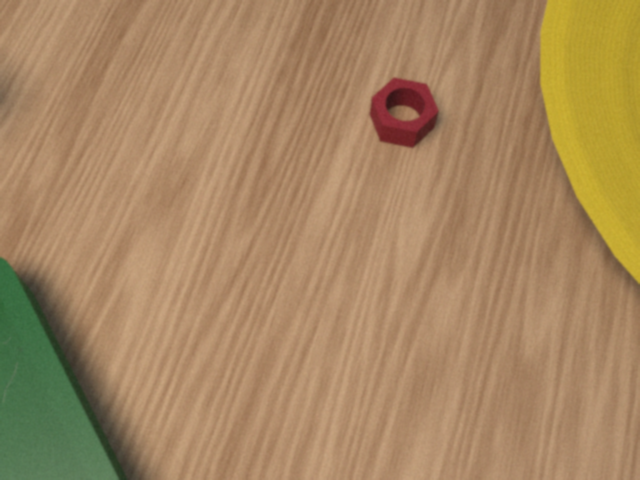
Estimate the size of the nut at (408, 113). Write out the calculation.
Physical span ≈ 2.2 cm
Opposite edges: (370, 106), (436, 119)
Span in the image = √((436 − 370)² + (119 − 106)²) = 67 px
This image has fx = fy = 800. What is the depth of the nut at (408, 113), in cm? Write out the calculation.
Depth = focal length × physical span / span in the image = 800 × 2.2 / 67 = 26.3 cm
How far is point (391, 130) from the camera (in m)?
0.26
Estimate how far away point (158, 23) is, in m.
0.28
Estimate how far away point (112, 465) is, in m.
0.20
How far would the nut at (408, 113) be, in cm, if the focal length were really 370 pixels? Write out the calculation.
Depth = focal length × physical span / span in the image = 370 × 2.2 / 67 = 12.1 cm
